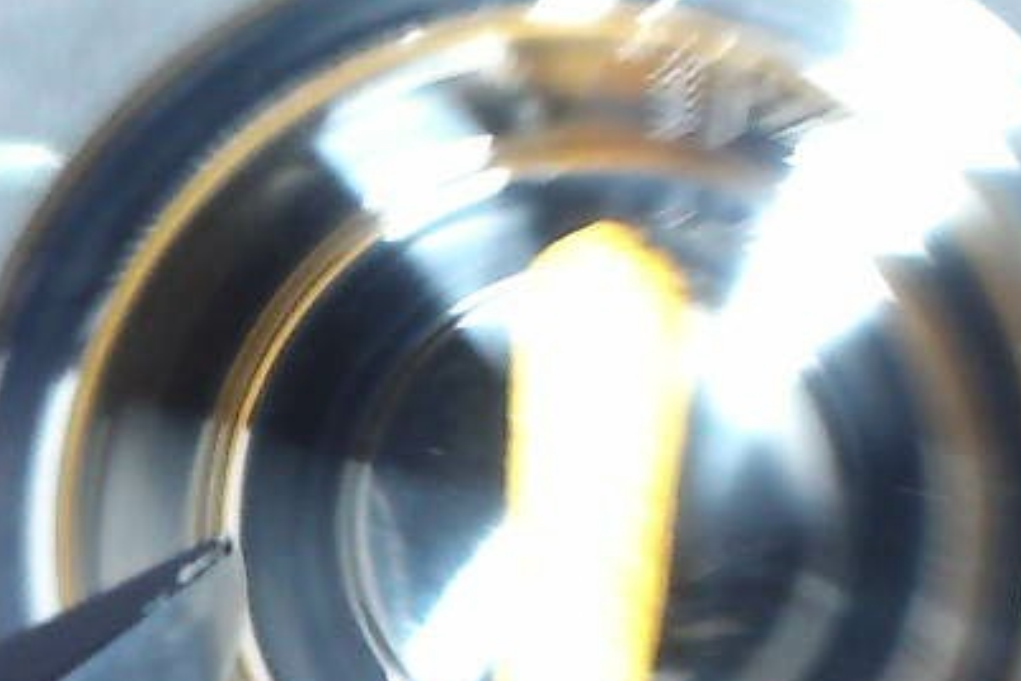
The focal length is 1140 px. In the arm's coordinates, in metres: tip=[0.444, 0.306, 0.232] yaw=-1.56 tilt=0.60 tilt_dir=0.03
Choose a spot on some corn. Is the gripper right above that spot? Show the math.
Corn: pixel (590, 506)
Spot straight below the gripper: (658, 594)
Error right in the image ≈ -0.016 m
Error up in the image ≈ 0.019 m
Image right, in the arm's axes = (cos(yaw), sin(yaw)) = (cos(-1.56), sin(-1.56)) = (0.011, -1.000)
Image up, in the arm's axes = (-sin(yaw), cos(yaw)) = (1.000, 0.011)
Move = error right × image right + error up × image up = -0.016 × (0.011, -1.000) + 0.019 × (1.000, 0.011) = (0.019, 0.016) m
Target = tip + move = (0.444, 0.306) + (0.019, 0.016) = (0.463, 0.322) m
Distance to move = √(0.019² + 0.016²) = 0.025 m
Lined up (within 0.02 m)? 0.025 ≥ 0.02, so no
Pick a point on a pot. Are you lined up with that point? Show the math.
Pot: pixel (806, 418)
Spot straight below the gripper: (658, 594)
Error right in the image ≈ 0.040 m
Error up in the image ≈ 0.050 m
Image right, in the arm's axes = (cos(yaw), sin(yaw)) = (cos(-1.56), sin(-1.56)) = (0.011, -1.000)
Image up, in the arm's axes = (-sin(yaw), cos(yaw)) = (1.000, 0.011)
Move = error right × image right + error up × image up = 0.040 × (0.011, -1.000) + 0.050 × (1.000, 0.011) = (0.050, -0.039) m
Target = tip + move = (0.444, 0.306) + (0.050, -0.039) = (0.494, 0.267) m
Distance to move = √(0.050² + (-0.039)²) = 0.063 m
Lined up (within 0.02 m)? 0.063 ≥ 0.02, so no
